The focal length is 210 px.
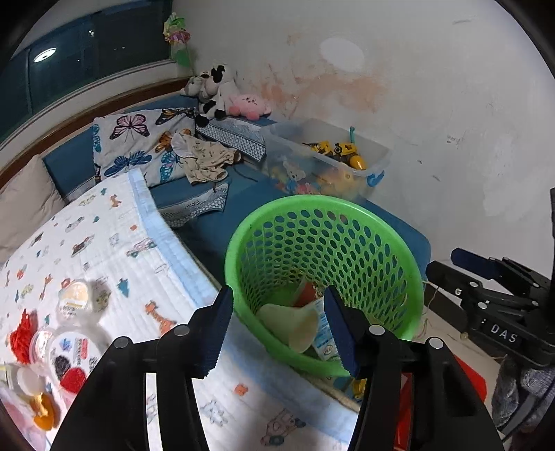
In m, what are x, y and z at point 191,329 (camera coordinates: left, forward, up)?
(0.034, 0.076, -0.038)

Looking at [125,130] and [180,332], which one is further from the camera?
[125,130]

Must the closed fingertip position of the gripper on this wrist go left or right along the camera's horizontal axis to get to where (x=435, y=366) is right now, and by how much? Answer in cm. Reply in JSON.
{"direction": "right", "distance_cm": 5.6}

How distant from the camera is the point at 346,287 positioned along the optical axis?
0.43 metres

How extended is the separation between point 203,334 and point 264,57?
1.21 meters

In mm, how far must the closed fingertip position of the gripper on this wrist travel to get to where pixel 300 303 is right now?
289

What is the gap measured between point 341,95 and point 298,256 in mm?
720

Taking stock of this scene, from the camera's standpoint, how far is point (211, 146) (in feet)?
3.18

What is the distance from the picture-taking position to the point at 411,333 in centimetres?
20.1

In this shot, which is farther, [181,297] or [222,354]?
[181,297]

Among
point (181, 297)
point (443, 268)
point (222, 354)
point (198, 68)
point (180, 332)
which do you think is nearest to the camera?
point (180, 332)

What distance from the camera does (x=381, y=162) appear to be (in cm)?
61.1

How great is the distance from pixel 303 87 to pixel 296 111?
5.19 inches

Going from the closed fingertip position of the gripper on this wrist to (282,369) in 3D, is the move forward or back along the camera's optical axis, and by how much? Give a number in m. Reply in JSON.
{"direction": "forward", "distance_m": 0.046}

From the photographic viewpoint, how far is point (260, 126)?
915 millimetres

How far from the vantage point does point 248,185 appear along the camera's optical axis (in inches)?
35.33

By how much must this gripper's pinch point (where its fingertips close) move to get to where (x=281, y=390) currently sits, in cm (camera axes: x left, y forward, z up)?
(-0.5, 3.2, -11.1)

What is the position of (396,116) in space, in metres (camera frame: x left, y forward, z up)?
(-0.446, 0.615, 0.444)

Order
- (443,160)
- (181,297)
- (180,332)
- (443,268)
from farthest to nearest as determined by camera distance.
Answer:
(443,160) > (181,297) > (443,268) > (180,332)

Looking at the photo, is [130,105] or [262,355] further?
[130,105]

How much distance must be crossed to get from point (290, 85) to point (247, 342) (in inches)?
41.52

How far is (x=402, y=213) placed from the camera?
803 millimetres

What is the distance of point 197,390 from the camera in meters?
0.15

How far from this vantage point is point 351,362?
6.9cm

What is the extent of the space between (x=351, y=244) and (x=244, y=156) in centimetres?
80.2

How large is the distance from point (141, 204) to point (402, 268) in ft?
1.50

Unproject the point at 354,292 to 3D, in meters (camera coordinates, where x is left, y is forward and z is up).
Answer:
(-0.158, 0.405, -0.116)
